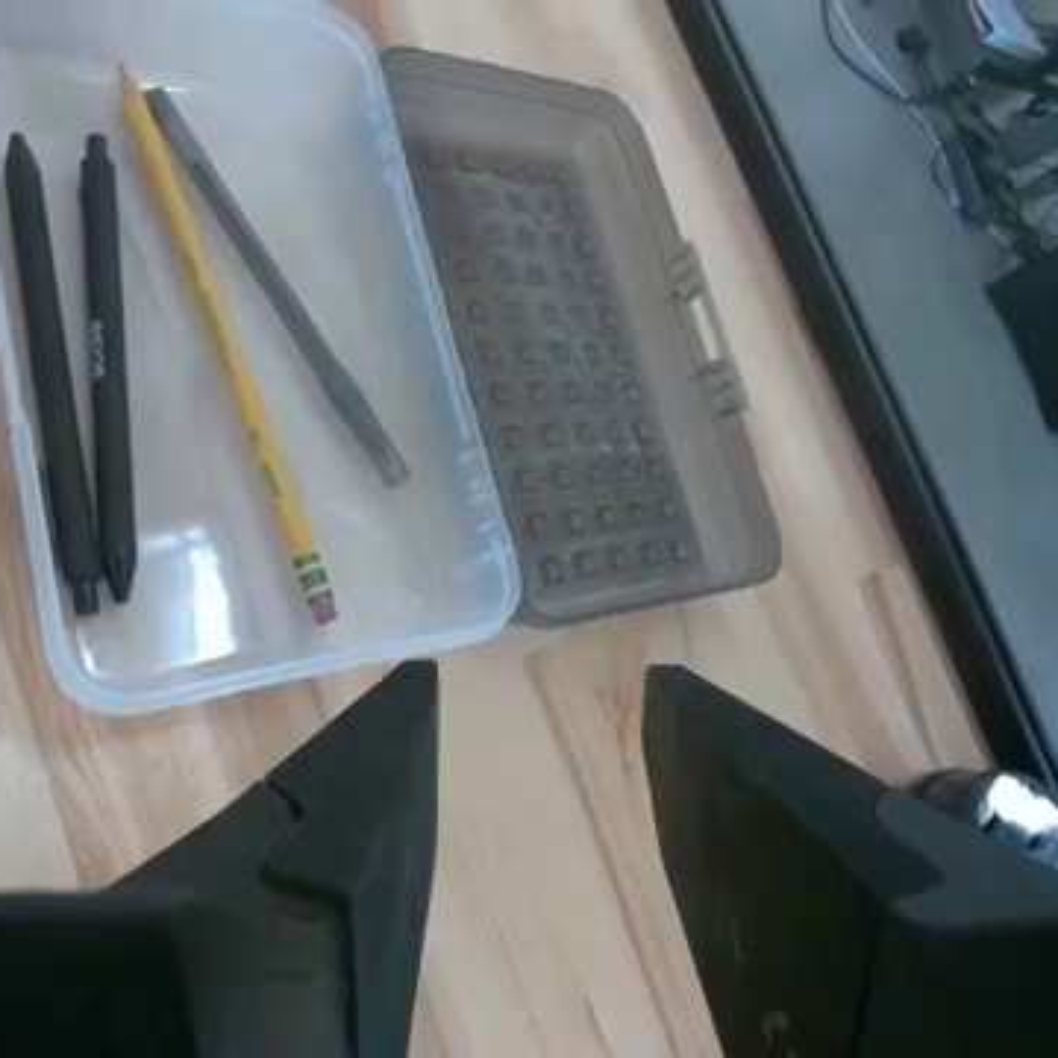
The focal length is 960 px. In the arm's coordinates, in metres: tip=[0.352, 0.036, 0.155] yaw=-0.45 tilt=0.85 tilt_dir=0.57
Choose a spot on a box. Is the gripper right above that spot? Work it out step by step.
Box: at (233, 383)
Where the gripper would land: (152, 788)
Gap right in the image ≈ 0.011 m
Gap up in the image ≈ 0.120 m
Image right, in the arm's axes = (cos(yaw), sin(yaw)) = (cos(-0.45), sin(-0.45)) = (0.900, -0.435)
Image up, in the arm's axes = (-sin(yaw), cos(yaw)) = (0.435, 0.900)
Move = gap right × image right + gap up × image up = 0.011 × (0.900, -0.435) + 0.120 × (0.435, 0.900) = (0.062, 0.103) m
New position = tip + move = (0.352, 0.036) + (0.062, 0.103) = (0.414, 0.139) m
Distance to move = √(0.062² + 0.103²) = 0.120 m
Lined up (within 0.02 m)? 0.120 ≥ 0.02, so no
